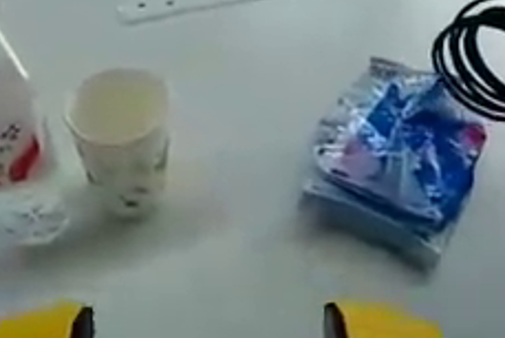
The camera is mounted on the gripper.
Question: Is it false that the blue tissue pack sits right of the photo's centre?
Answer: no

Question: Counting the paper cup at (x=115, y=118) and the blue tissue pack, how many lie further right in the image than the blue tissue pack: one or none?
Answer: none

